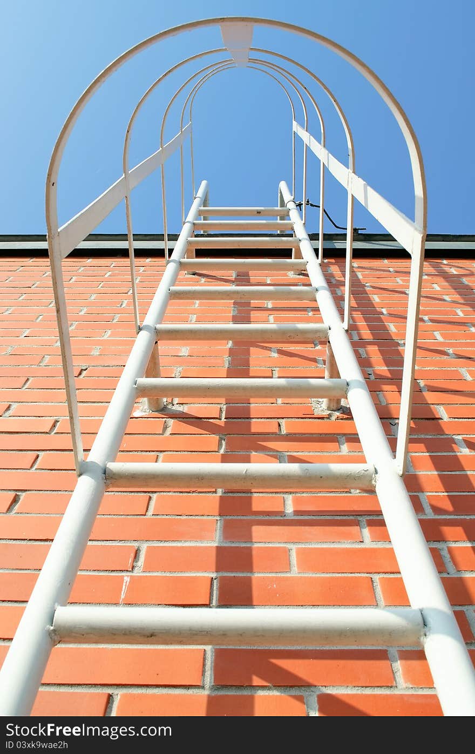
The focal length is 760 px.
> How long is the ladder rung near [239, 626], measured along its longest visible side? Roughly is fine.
18 inches
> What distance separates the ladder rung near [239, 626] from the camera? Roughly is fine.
36 inches
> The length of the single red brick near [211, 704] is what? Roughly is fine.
10 inches
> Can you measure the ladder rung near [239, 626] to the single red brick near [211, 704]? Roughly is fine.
9 inches
